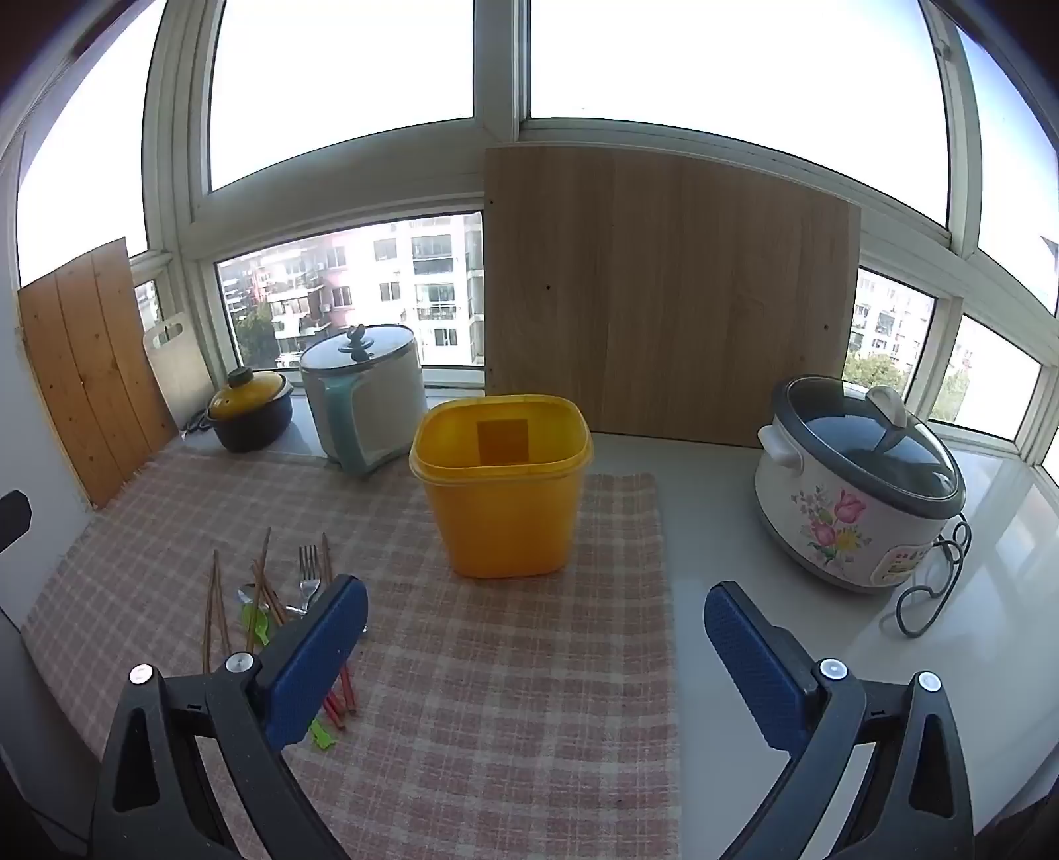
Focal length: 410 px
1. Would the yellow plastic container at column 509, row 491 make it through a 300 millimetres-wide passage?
Yes
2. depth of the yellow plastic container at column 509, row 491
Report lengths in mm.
Estimated at 302 millimetres.
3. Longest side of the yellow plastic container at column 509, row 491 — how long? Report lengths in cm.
About 17.0 centimetres.
